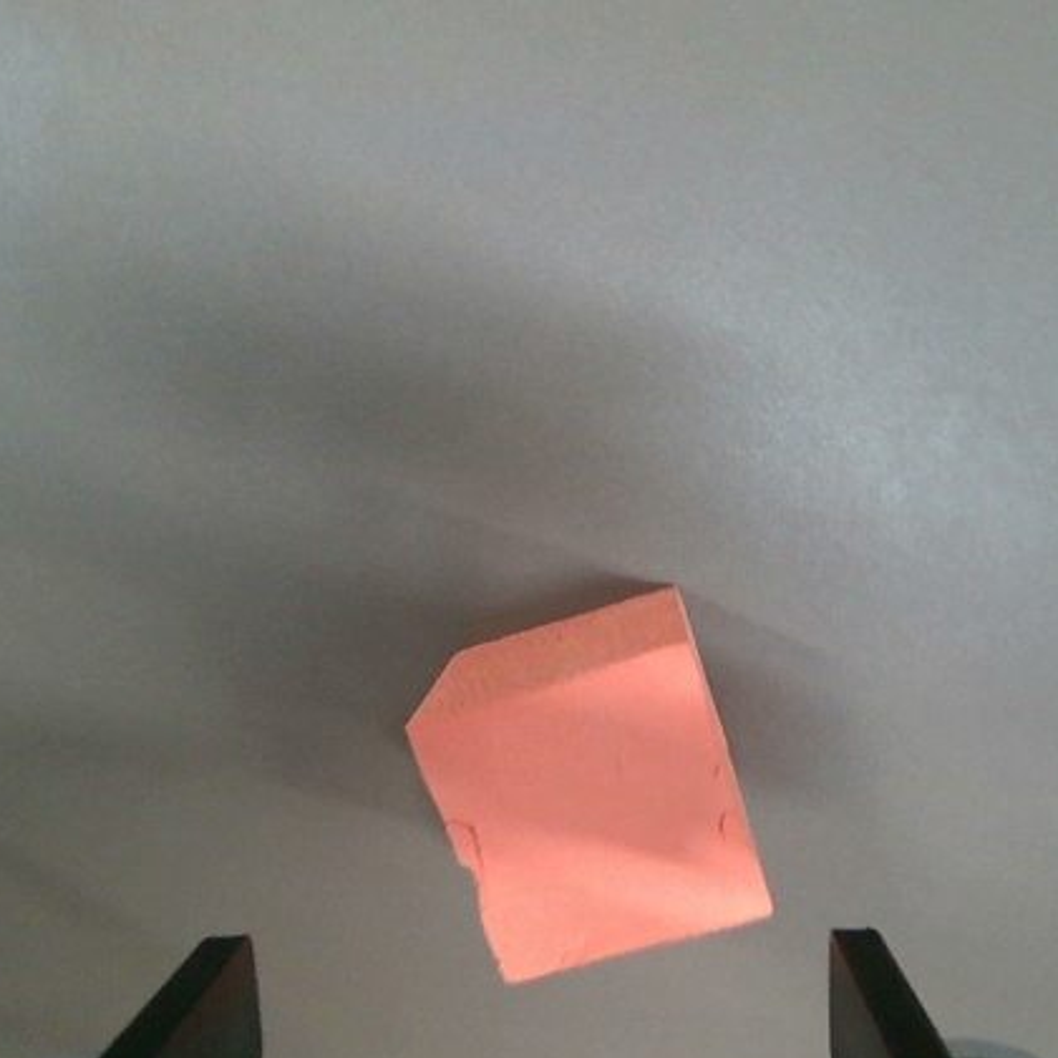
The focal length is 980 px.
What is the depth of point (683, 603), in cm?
23.2
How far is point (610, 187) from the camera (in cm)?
23.2
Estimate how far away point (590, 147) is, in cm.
23.1
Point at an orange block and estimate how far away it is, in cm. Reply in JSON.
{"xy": [568, 744], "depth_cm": 19.8}
